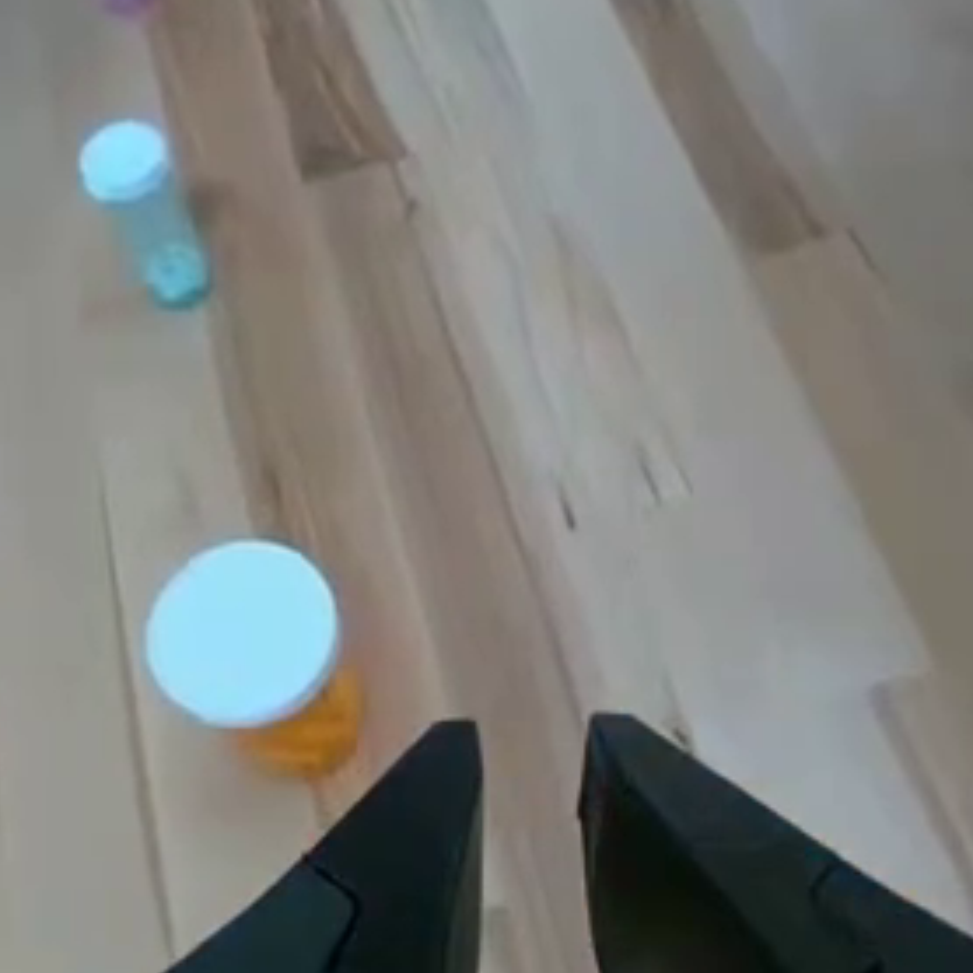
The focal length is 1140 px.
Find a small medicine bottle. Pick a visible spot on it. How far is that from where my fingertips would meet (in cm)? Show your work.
Where the fingertips would meet: at (538, 772), depth ≈ 10.9 cm
Small medicine bottle: at (246, 624), depth ≈ 26.3 cm
Forward = object depth - fingertip depth = 26.3 - 10.9 = 15.4 cm
Right of the fingertips ≈ -5.3 cm
Down from the fingertips ≈ -0.8 cm
Distance = √(forward² + right² + down²) = √(15.4² + (-5.3)² + (-0.8)²) = 16.3 cm
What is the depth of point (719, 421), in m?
0.350
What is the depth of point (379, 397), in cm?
36.7
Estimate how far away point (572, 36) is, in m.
0.426
